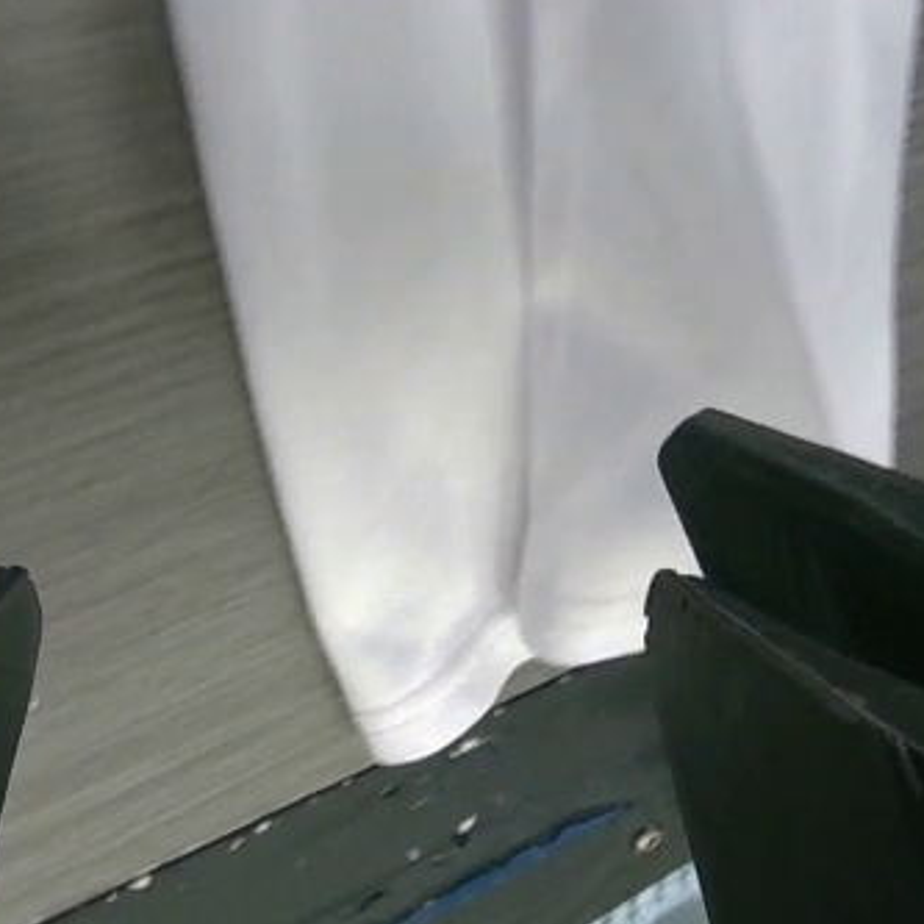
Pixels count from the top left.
Input: How far off are the gripper fingertips from the strip near [489, 867]? [meters]
Output: The gap is 0.196 m.
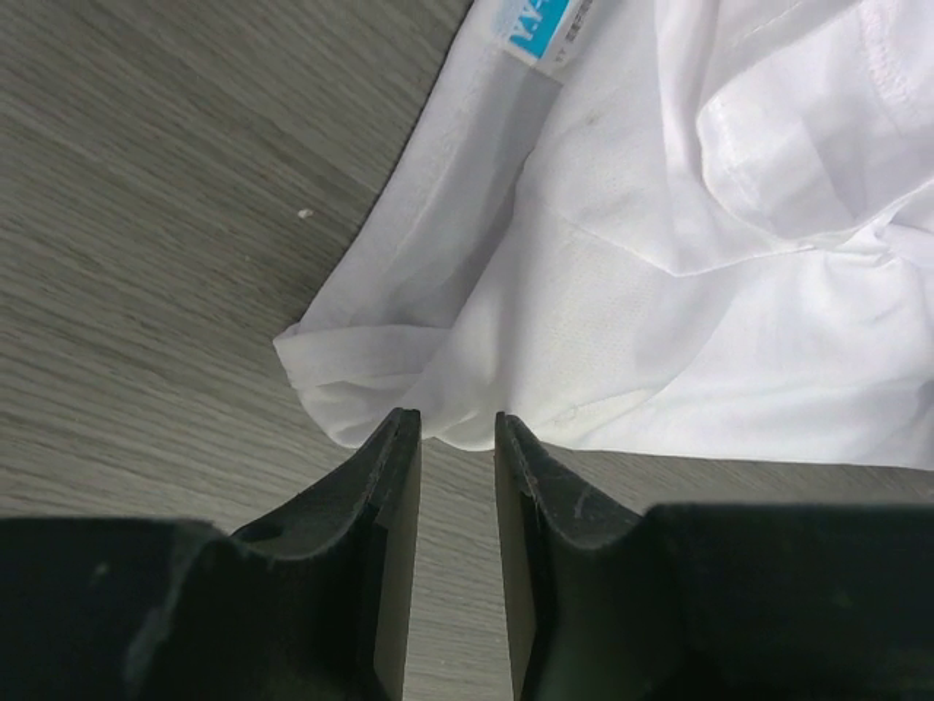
Input: How far off are the gripper fingertips from the blue label near [534, 22]? [meters]
Output: The gap is 0.106 m.
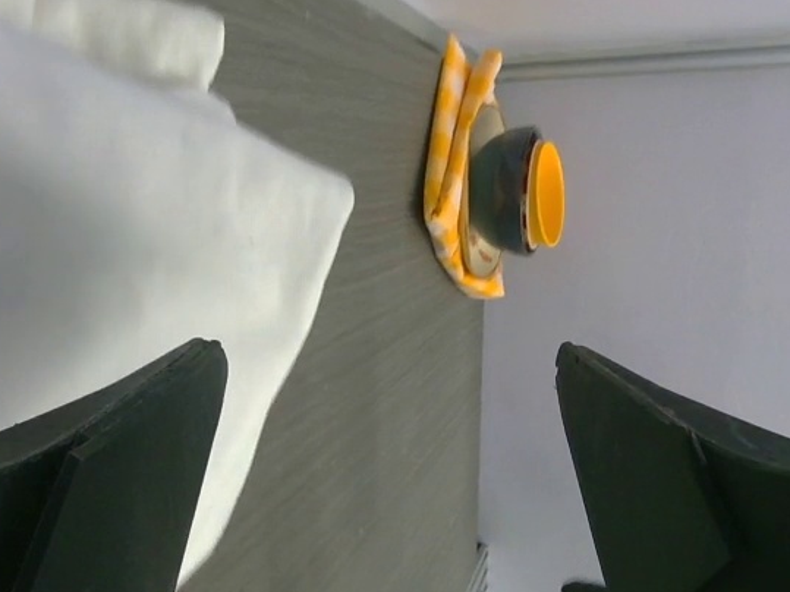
Input: How far off are the gripper fingertips from the orange-and-white checked cloth near [446, 142]? [meters]
Output: The gap is 0.426 m.
